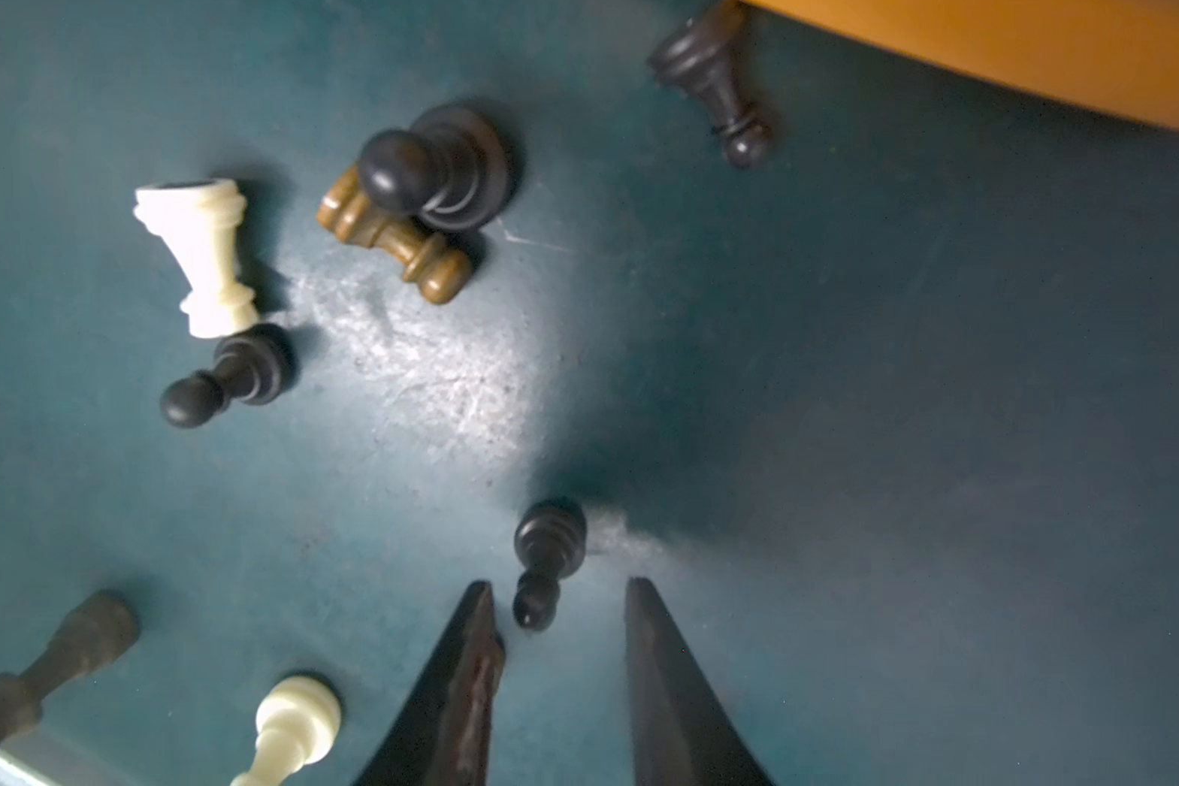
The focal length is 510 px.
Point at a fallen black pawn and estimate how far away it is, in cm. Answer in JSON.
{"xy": [547, 554], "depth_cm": 10.8}
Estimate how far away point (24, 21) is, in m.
0.108
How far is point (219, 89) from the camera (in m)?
0.105
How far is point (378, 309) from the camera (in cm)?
11.2
